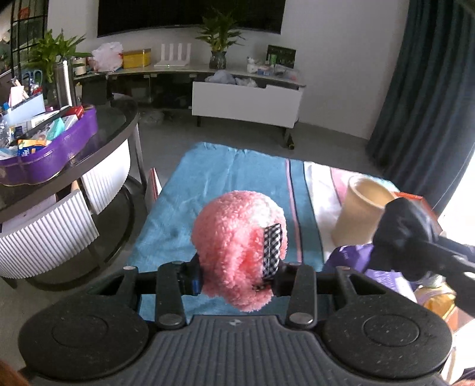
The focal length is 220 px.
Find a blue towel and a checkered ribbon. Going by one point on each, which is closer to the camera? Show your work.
Blue towel: pixel (211, 170), depth ~ 45.9 cm
Checkered ribbon: pixel (272, 233), depth ~ 11.0 cm
Compare the depths: 11.0 < 45.9
Answer: checkered ribbon
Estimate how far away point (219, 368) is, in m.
0.04
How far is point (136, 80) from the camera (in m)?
1.20
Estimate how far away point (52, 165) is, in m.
0.29
